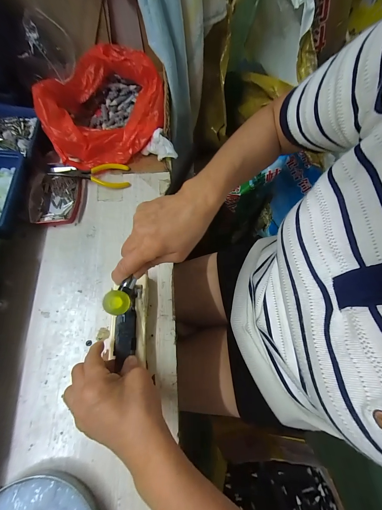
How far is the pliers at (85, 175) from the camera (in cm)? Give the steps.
Edge pixels: (48, 171), (129, 171)
Physical span parallel to the image plane ≈ 14.5 cm
Apparent span = 129 − 48 = 81 px
Focal length ≈ 220 px
Depth = focal length × physical span ÷ apparent span = 220 × 14.5 ÷ 81 = 39.4 cm
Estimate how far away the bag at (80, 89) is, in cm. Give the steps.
Edge pixels: (33, 104), (163, 104)
Physical span parallel to the image plane ≈ 24.0 cm
Apparent span = 163 − 33 = 130 px
Depth = focal length × physical span ÷ apparent span = 220 × 24.0 ÷ 130 = 40.6 cm
